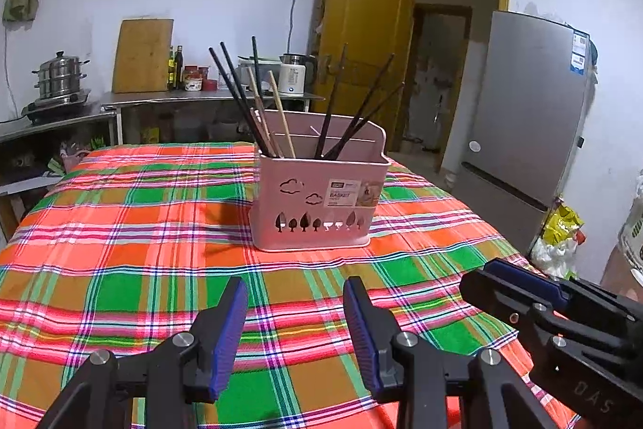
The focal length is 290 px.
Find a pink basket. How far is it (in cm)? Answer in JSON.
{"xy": [307, 203], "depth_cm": 31.1}
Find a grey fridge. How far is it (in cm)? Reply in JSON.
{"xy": [526, 131], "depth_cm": 89.0}
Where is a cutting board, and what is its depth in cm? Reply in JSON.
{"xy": [142, 52], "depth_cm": 127.8}
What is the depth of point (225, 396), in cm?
16.8
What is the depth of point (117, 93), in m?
1.269
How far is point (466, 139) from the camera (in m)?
2.698
